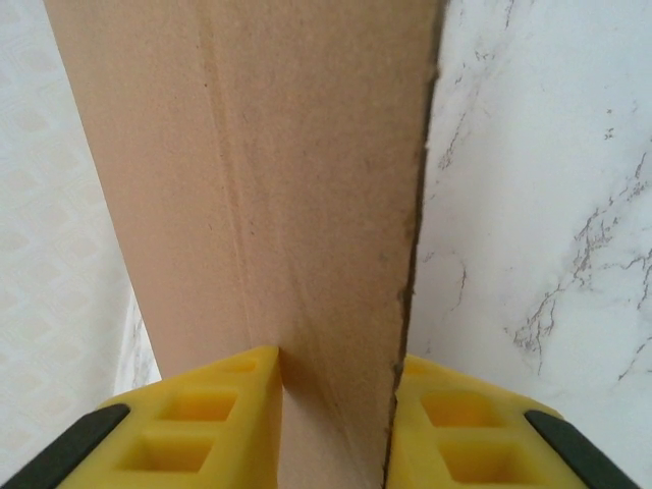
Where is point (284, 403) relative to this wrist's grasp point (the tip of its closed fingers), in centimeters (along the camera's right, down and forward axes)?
(-1.1, 1.2, 0.8)

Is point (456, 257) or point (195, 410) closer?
point (195, 410)

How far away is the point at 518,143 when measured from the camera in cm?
18.7

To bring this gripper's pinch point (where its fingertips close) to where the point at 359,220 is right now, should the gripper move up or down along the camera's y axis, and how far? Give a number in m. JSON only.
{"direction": "up", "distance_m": 0.033}

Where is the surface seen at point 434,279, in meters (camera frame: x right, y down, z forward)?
(0.057, 0.019, 0.208)

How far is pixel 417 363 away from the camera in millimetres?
81

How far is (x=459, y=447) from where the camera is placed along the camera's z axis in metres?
0.06

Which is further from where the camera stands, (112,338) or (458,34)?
(112,338)

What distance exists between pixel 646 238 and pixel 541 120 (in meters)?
0.07

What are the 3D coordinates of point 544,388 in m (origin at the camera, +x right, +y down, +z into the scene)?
(0.093, 0.062, 0.167)

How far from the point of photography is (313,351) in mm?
84

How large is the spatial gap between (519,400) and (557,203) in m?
0.13

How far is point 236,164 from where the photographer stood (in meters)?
0.09

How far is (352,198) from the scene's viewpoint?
2.43 inches

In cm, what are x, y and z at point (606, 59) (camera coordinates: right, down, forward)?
(11.8, -7.7, 16.5)

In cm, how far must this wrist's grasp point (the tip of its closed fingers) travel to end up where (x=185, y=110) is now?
7.1

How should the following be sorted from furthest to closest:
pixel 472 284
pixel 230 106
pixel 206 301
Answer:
pixel 472 284 > pixel 206 301 > pixel 230 106

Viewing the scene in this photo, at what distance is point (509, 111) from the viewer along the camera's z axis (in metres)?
0.19

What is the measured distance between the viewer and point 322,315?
77mm

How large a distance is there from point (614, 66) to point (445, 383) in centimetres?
16.5

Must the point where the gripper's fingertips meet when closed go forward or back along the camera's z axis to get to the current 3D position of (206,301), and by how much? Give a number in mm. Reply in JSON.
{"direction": "forward", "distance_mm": 33}

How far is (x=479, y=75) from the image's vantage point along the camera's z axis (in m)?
0.20

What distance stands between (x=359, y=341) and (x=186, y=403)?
0.108 feet

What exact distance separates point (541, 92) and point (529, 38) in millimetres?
29

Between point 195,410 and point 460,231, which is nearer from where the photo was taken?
point 195,410

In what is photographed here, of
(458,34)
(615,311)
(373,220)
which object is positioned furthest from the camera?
(458,34)

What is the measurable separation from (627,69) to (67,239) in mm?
514
